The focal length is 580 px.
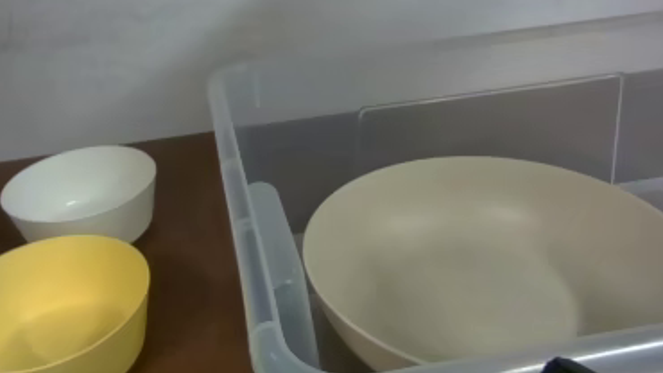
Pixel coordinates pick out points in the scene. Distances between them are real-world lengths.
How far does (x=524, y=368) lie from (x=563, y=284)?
0.641 ft

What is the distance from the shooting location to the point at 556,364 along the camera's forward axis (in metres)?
0.095

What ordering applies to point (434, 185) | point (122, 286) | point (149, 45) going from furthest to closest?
point (149, 45)
point (434, 185)
point (122, 286)

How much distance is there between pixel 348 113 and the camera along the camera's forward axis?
39.4 centimetres

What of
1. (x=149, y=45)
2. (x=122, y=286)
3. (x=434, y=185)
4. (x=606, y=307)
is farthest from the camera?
(x=149, y=45)

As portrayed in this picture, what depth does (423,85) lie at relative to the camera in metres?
0.398

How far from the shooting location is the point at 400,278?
1.155 feet

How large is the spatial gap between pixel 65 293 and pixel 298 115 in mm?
193

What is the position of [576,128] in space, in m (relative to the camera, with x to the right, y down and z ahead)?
(0.176, -0.042, 0.444)

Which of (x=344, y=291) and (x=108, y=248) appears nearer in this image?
(x=344, y=291)

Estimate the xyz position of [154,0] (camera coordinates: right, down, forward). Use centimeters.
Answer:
(-17.4, -18.2, 55.5)

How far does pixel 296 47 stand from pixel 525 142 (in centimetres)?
27.3

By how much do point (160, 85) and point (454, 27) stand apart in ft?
1.054

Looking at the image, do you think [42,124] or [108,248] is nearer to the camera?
[108,248]

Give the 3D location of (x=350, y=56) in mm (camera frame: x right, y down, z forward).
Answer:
(11, -83, 377)

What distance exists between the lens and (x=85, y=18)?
1.790 ft

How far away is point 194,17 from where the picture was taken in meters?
0.572

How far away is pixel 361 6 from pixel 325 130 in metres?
0.263

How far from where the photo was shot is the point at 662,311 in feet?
0.960

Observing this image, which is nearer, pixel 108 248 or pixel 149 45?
pixel 108 248

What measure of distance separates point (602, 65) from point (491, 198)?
12.5 centimetres

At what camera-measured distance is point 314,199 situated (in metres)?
0.419

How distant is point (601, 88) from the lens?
0.433m
